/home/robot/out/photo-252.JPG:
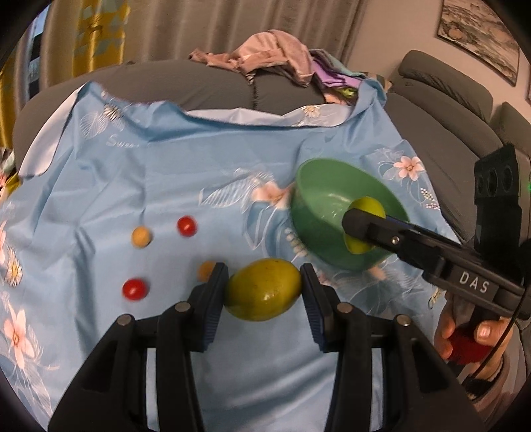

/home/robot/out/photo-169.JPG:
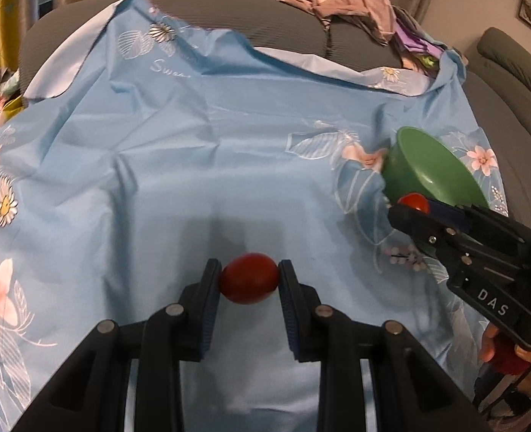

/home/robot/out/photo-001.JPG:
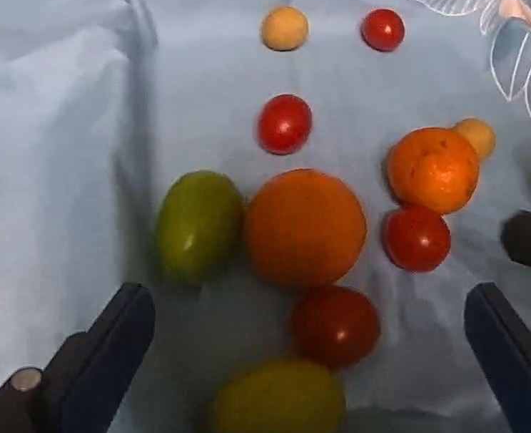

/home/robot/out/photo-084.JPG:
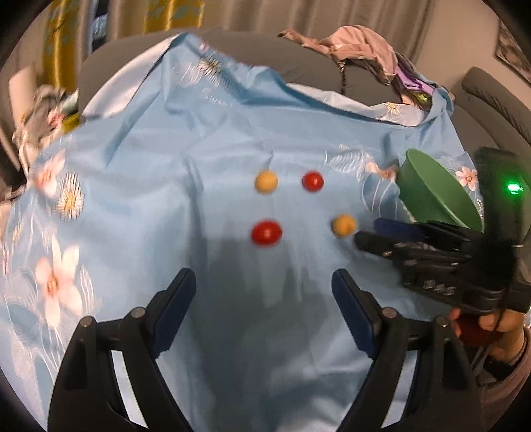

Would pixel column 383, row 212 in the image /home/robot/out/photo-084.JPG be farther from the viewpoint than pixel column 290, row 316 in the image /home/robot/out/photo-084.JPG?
yes
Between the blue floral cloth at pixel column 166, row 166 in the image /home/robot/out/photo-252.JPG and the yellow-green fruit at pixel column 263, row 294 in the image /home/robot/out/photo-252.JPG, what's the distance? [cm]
approximately 35.1 centimetres
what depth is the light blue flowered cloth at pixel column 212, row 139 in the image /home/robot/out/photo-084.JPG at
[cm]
approximately 26.2 centimetres
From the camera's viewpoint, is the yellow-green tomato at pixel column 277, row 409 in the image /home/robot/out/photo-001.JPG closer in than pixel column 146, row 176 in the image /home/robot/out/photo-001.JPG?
yes
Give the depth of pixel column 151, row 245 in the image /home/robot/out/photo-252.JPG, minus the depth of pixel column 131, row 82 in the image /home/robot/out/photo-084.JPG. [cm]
-7.8 centimetres
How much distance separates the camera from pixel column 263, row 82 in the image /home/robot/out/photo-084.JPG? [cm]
approximately 40.7 centimetres
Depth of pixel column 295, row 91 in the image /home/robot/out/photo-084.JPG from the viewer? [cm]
approximately 45.1 centimetres
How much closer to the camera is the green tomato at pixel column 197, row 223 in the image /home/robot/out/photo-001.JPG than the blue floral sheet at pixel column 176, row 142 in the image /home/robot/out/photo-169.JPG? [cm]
6.3 centimetres
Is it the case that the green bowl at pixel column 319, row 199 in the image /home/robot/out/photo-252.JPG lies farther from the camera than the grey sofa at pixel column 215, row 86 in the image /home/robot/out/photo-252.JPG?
no
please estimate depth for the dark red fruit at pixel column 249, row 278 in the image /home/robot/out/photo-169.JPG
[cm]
approximately 10.6 centimetres
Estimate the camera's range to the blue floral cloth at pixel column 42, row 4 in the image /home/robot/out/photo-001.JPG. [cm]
approximately 21.5 centimetres
